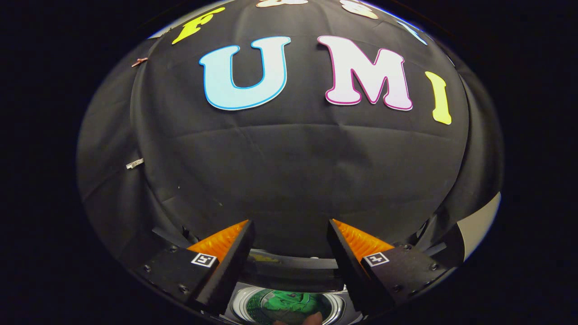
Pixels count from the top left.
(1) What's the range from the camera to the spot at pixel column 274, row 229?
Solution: 60.9cm
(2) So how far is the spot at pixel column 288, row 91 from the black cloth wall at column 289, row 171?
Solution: 29.3cm
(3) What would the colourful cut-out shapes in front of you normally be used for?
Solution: Spelling out words on a display
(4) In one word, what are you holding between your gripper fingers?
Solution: Nothing
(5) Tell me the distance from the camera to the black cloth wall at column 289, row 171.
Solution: 49.3cm
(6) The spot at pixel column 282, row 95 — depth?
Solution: 38.7cm
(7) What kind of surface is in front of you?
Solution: It is a black cloth with some creases and colourful letters on it.
